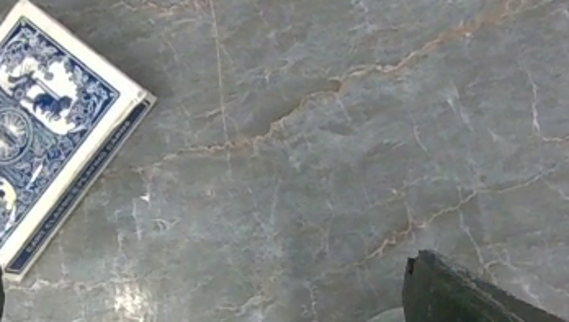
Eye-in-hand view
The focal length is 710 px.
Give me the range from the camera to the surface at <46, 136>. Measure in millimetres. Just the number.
256
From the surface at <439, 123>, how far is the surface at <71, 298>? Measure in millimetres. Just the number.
151
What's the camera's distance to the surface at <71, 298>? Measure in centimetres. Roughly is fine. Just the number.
26
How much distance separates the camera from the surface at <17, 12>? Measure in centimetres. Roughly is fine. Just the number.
27
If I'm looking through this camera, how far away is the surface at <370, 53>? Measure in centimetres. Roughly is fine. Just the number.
26
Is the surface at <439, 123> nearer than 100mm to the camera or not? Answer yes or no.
no
